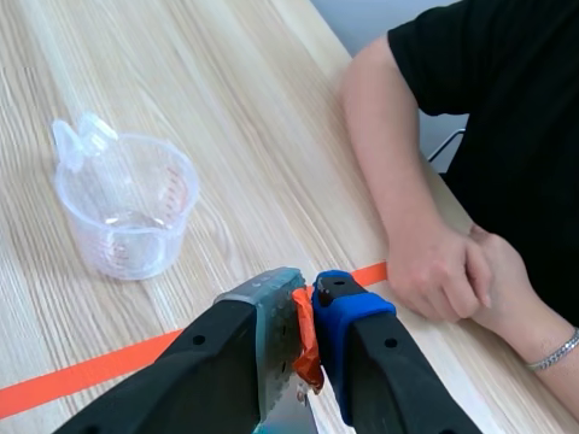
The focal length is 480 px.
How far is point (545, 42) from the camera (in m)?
0.486
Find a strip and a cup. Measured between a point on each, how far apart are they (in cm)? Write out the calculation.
Strip: pixel (22, 397), depth ≈ 31.5 cm
Cup: pixel (126, 186), depth ≈ 39.2 cm
Gap across the image ≈ 16.1 cm
Depth gap = 39.2 - 31.5 = 7.7 cm
Total distance = √(gap across the image² + depth gap²) = √(16.1² + 7.7²) = 17.8 cm
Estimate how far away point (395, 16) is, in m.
0.831
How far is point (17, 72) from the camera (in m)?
0.450
